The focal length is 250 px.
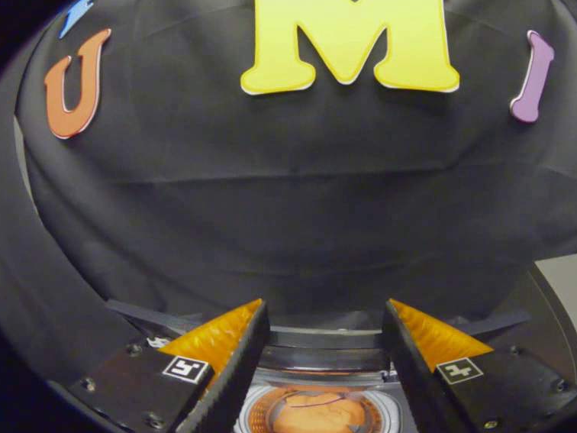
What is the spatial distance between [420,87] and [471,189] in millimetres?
280

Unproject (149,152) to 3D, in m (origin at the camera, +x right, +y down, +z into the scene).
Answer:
(-0.292, -0.144, 0.430)

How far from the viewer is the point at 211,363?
85 millimetres

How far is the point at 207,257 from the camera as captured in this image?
0.60 metres

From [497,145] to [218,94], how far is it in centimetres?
55.6

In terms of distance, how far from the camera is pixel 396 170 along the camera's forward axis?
0.42 meters

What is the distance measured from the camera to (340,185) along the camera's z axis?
44.7cm

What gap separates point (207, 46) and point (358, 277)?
2.238 feet

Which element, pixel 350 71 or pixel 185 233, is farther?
pixel 185 233

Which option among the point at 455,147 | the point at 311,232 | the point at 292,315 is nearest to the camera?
the point at 455,147

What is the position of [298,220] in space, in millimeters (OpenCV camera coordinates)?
(21, 9, 505)

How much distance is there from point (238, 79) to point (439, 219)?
52.3 centimetres

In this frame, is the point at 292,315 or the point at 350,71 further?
the point at 292,315

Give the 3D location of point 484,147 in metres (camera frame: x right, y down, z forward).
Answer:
(0.387, -0.161, 0.359)

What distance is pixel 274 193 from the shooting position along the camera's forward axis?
1.538 feet

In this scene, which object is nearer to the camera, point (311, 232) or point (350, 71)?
point (350, 71)

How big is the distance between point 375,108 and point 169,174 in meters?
0.42

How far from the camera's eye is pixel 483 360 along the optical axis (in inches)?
2.20

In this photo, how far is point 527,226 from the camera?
45.3cm

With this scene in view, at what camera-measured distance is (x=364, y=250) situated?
0.55m

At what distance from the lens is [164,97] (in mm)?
361

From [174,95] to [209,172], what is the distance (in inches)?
7.47

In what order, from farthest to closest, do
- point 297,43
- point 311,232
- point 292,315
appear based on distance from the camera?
1. point 292,315
2. point 311,232
3. point 297,43
